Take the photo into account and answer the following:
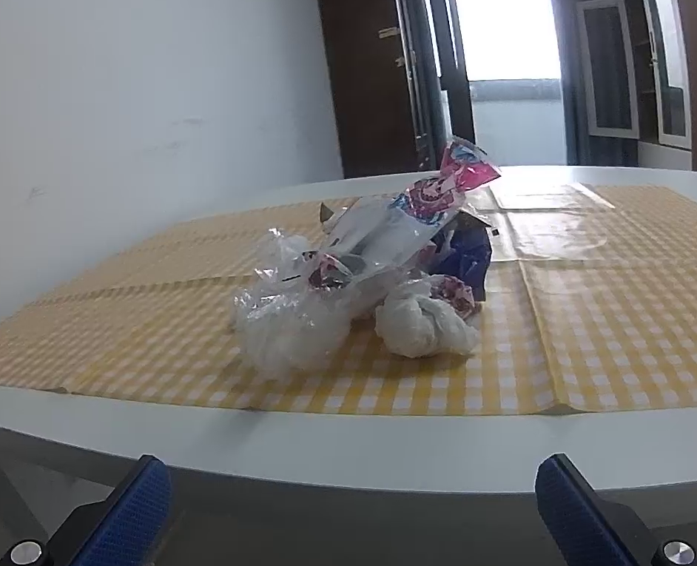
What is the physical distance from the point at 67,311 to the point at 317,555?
0.758 meters

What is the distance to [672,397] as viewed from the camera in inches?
8.05

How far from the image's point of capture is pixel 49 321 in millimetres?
520

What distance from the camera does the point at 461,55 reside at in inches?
124.81

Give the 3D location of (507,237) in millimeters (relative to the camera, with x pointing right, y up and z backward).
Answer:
(194, 58, -533)

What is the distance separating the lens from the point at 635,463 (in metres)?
0.169

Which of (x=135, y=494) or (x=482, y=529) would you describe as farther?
(x=482, y=529)

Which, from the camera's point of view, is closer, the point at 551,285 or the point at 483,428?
the point at 483,428

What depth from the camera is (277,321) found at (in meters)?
0.295

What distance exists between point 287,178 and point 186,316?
1.515 meters

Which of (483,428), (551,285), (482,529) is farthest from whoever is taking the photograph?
(551,285)

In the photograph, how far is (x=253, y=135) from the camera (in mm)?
1614

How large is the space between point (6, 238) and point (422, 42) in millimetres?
3067

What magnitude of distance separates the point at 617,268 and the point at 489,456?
0.975 feet

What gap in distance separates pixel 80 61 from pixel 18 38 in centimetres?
18.6

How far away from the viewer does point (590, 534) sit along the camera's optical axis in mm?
76

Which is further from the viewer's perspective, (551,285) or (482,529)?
(551,285)

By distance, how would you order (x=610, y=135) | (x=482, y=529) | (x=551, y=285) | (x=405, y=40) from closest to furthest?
(x=482, y=529) → (x=551, y=285) → (x=405, y=40) → (x=610, y=135)

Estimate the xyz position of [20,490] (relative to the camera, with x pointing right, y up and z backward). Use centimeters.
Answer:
(-50.6, -29.6, -50.5)

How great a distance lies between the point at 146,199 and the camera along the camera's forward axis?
1054 millimetres

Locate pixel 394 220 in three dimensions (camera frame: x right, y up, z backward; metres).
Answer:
(0.034, 0.047, -0.335)

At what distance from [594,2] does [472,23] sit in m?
1.009

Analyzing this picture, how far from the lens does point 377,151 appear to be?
2534 mm
